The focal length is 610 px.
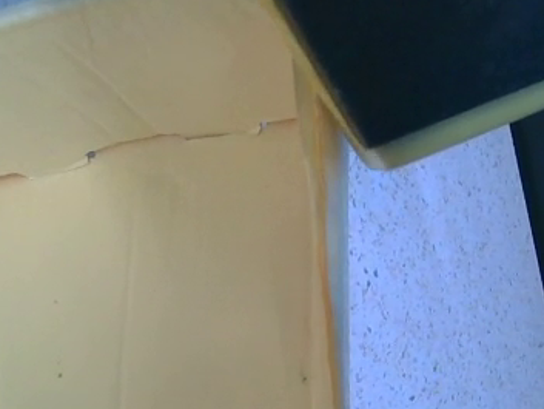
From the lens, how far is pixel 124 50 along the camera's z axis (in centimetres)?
11.2

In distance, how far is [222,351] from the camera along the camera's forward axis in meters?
0.124

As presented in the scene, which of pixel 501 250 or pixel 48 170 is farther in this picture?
pixel 501 250

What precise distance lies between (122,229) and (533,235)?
1.537 ft

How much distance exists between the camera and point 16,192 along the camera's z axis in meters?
0.152

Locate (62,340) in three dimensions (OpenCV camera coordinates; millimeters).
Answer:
(-47, 31, 139)

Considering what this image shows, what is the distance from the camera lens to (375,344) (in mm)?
291

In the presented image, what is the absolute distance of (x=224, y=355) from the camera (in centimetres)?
12.4

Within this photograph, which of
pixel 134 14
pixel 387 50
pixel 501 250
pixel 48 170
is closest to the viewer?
pixel 387 50

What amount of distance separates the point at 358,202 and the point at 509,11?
0.821 feet

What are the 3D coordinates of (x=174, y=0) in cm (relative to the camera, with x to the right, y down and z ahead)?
(-1.5, -3.2, 10.1)

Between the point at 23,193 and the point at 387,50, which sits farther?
the point at 23,193

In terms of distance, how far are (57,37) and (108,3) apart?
14mm

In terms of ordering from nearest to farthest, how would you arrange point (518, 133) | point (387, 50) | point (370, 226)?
point (387, 50) → point (370, 226) → point (518, 133)

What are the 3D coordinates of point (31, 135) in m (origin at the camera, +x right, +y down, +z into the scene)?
(-0.051, -0.014, 0.136)

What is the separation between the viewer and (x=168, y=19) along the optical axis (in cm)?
10.5

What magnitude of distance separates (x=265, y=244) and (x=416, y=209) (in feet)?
0.774

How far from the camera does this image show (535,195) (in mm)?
515

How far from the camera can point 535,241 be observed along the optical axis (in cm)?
52.3

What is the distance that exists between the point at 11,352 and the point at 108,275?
3.0 cm

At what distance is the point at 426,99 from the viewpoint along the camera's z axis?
0.055 m

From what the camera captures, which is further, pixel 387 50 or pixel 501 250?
pixel 501 250
